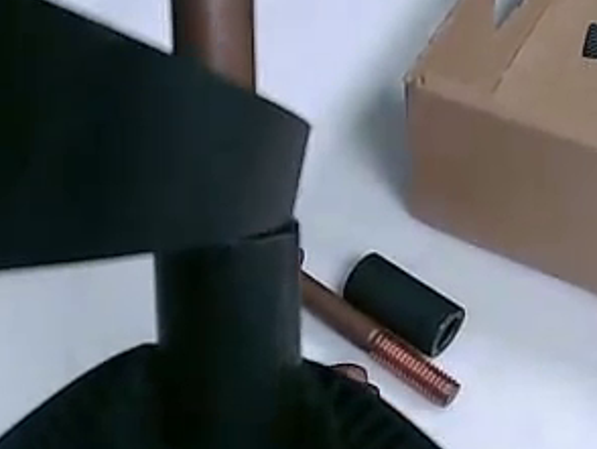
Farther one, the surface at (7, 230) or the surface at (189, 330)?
The surface at (189, 330)

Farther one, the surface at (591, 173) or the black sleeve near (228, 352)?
The surface at (591, 173)

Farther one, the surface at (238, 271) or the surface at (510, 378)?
The surface at (510, 378)

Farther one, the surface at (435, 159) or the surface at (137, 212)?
The surface at (435, 159)

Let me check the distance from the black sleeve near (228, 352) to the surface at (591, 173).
157 millimetres

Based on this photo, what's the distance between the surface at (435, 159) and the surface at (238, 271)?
168 millimetres

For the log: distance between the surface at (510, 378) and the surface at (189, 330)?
173 millimetres

